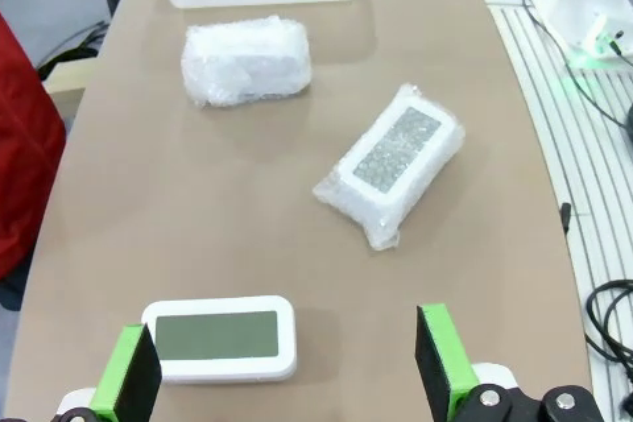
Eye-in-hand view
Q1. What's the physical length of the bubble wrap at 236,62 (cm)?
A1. 15.0 cm.

